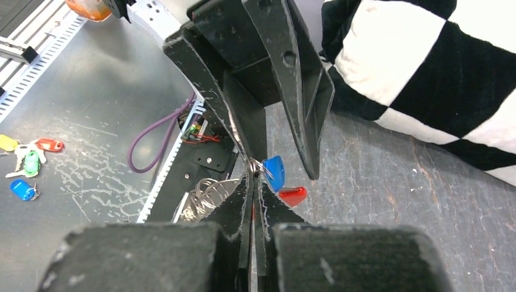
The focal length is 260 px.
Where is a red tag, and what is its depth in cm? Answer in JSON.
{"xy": [52, 145], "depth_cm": 50.6}
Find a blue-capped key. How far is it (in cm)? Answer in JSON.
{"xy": [25, 191], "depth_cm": 46.5}
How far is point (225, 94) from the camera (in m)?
0.186
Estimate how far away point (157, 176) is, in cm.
51.0
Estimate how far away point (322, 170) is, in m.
0.555
